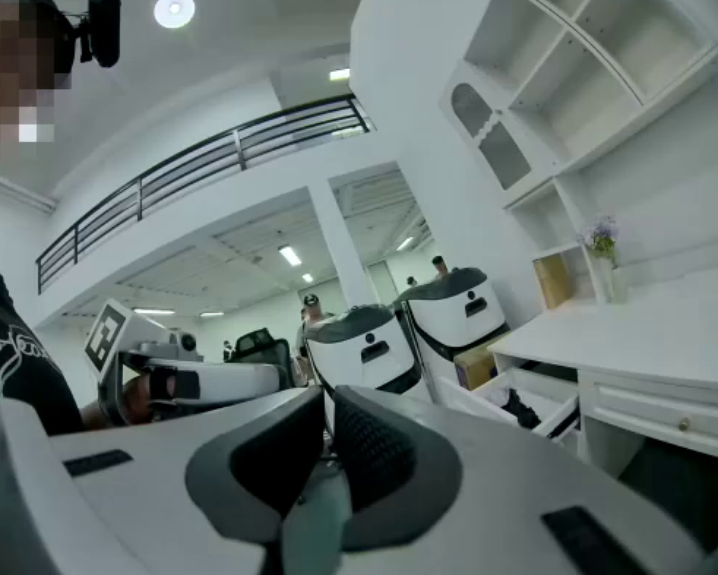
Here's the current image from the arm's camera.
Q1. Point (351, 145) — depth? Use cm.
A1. Roughly 217.3 cm

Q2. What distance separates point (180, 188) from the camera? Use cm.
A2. Roughly 212.3 cm

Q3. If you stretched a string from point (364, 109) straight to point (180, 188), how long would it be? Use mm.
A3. Roughly 2647 mm

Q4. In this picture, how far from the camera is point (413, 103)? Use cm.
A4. Roughly 154.2 cm

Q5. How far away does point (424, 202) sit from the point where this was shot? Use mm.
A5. Roughly 2107 mm

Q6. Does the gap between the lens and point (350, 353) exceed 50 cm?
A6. Yes

